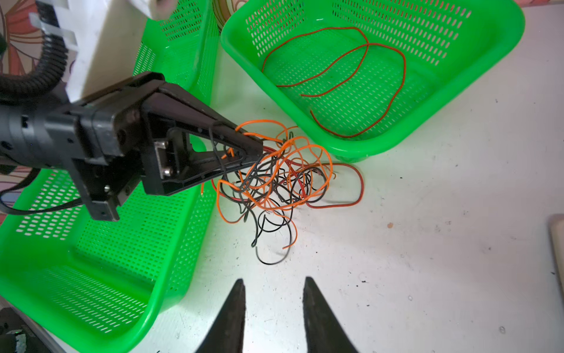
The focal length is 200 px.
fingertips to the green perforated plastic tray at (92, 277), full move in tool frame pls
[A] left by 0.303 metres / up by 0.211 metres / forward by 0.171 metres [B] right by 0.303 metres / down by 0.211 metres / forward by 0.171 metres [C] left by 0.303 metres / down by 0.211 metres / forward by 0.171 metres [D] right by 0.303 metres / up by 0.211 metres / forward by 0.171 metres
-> C
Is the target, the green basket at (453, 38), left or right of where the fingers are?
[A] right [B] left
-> A
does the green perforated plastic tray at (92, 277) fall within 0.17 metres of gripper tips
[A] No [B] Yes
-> A
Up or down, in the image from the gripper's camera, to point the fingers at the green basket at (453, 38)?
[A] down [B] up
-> B
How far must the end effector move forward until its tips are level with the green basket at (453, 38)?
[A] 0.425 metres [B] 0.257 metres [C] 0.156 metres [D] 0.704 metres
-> B
